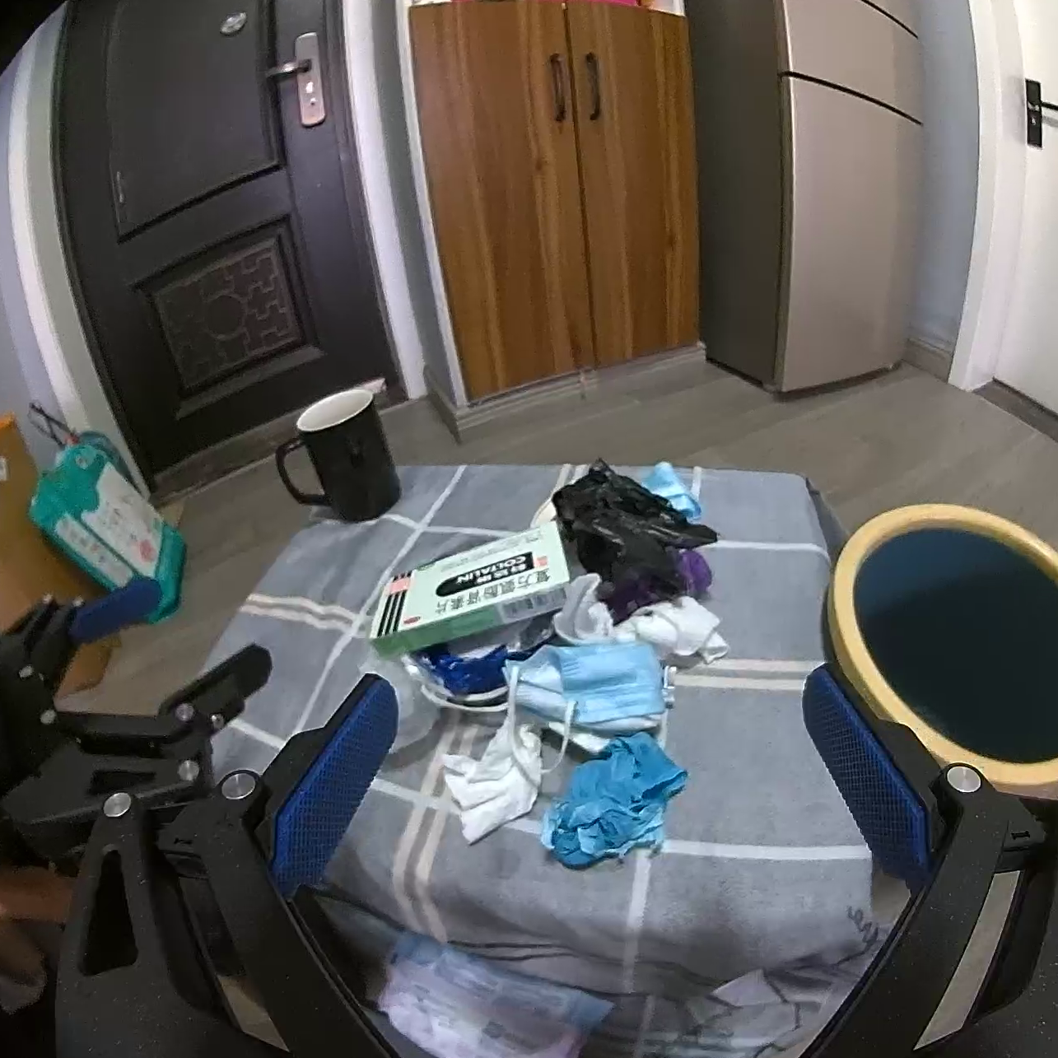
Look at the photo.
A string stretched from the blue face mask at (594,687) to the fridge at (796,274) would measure 0.976 metres.
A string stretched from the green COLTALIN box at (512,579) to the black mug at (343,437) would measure 0.249 metres.
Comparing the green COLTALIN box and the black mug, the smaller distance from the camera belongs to the green COLTALIN box.
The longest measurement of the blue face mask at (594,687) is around 0.083 metres.
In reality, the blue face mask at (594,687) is 0.046 metres wide.
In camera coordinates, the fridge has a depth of 0.899 metres.
